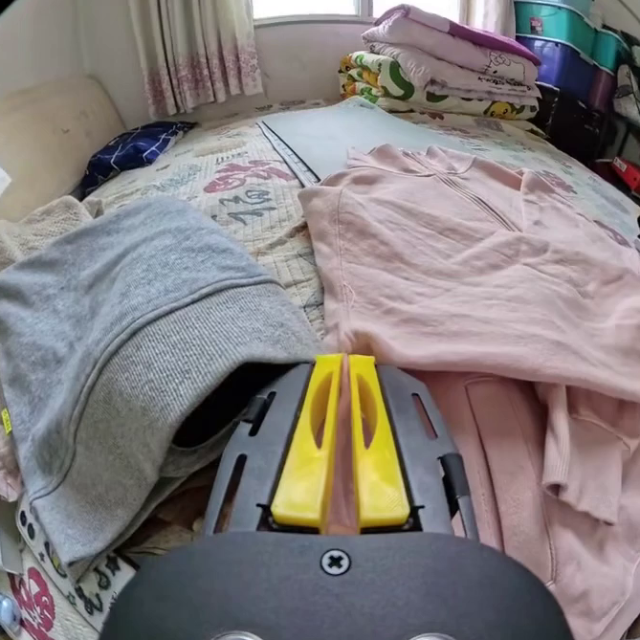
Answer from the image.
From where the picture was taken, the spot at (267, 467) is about 0.069 m away.
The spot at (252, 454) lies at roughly 0.072 m from the camera.
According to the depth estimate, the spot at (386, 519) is 0.055 m from the camera.
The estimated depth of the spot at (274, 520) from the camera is 0.057 m.
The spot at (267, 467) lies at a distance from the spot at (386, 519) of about 0.036 m.
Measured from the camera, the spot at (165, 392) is 0.129 m away.
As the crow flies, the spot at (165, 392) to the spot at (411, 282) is 0.243 m.
